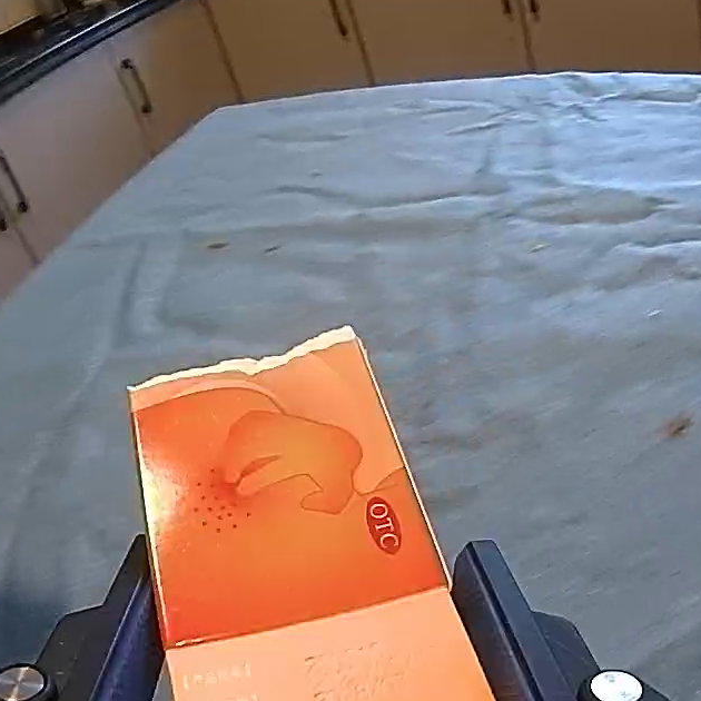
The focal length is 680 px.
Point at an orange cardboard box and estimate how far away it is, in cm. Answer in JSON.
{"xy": [332, 694], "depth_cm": 9.0}
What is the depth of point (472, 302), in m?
0.28
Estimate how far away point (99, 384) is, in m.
0.31
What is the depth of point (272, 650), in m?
0.10
